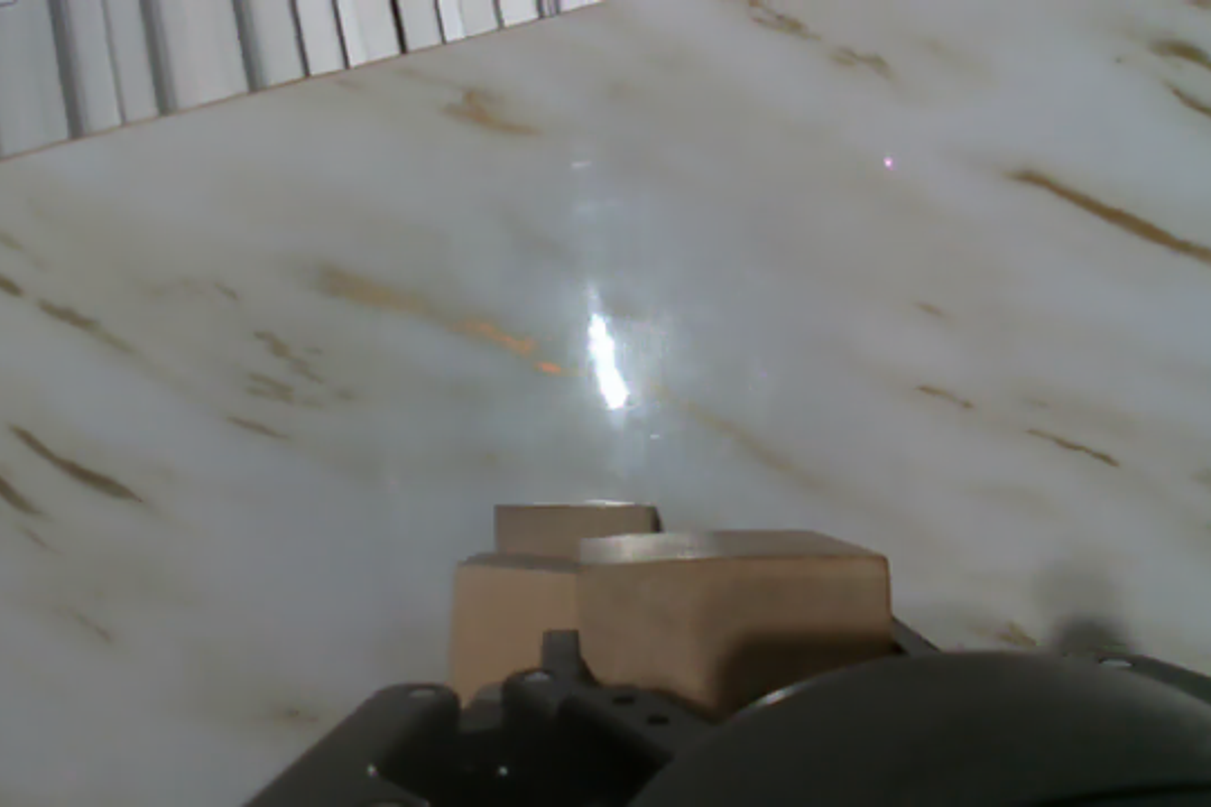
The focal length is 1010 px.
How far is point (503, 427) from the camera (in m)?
0.44
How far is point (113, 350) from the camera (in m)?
0.46
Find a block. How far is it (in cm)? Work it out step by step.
Position in the image: (541, 530)
Edges: (496, 533), (657, 529)
Apparent size = sqrt((657 - 496)^2 + (533 - 529)^2) = 161 px
True size ≈ 6.0 cm
Depth = focal length * true size / apparent size = 1010 * 6.0 / 161 = 37.6 cm
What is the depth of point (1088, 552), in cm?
40.8
